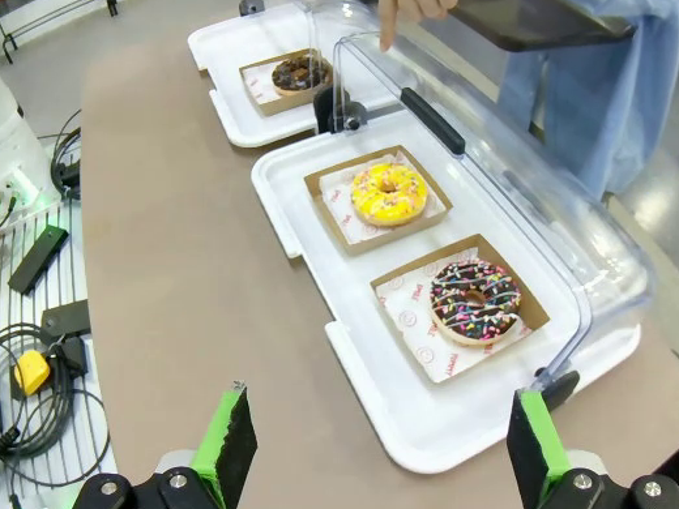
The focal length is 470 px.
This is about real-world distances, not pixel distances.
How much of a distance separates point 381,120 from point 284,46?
12.80 inches

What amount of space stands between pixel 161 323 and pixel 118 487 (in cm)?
45.2

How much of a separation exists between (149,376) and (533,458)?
45.5 centimetres

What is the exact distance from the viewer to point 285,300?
51.6 cm

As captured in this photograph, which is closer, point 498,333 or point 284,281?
point 498,333

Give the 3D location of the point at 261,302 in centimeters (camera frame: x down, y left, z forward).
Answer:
(5.3, 8.6, 51.7)

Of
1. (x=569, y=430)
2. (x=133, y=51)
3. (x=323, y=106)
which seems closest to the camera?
(x=569, y=430)

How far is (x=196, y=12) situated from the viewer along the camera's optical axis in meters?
2.83

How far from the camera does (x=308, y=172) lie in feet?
2.04

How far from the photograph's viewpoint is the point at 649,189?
1.79 m

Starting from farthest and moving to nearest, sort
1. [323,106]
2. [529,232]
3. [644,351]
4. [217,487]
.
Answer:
[323,106], [644,351], [529,232], [217,487]

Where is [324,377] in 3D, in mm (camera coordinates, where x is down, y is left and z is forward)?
(123, 15, 459)

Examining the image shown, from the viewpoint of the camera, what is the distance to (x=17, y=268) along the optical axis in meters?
0.75

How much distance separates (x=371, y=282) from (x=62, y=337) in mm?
515

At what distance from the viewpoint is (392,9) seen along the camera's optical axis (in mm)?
419

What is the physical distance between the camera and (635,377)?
0.43m

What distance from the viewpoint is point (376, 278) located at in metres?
0.48

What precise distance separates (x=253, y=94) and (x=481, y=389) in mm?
564

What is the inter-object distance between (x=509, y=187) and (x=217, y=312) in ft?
1.12

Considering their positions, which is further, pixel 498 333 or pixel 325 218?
pixel 325 218

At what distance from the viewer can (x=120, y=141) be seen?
28.53 inches

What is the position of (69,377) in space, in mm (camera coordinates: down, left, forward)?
(183, 408, 615)

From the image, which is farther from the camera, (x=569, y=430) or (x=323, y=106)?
(x=323, y=106)
